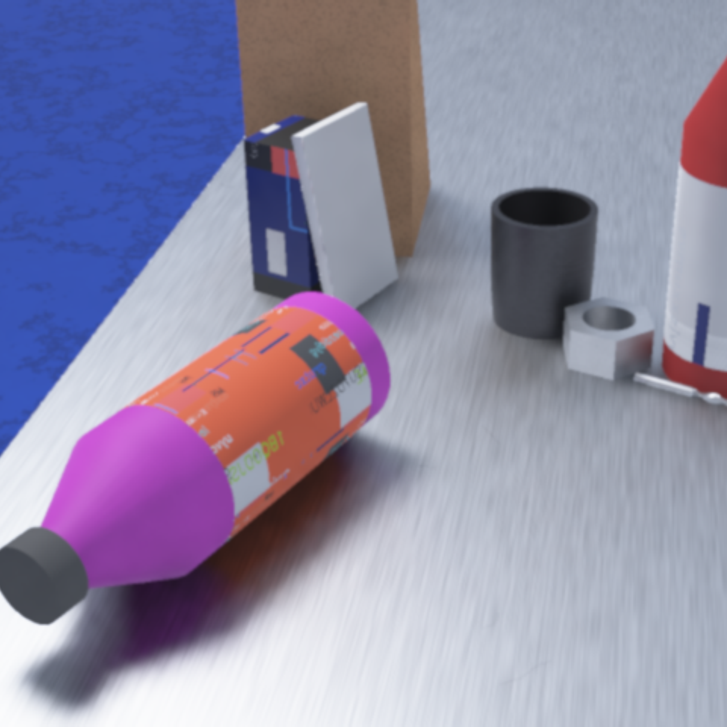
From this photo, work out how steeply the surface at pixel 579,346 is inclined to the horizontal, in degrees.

90

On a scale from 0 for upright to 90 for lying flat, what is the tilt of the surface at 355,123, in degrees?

11

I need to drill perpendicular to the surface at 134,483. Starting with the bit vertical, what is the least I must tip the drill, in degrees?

41

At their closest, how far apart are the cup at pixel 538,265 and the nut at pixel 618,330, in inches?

0.2

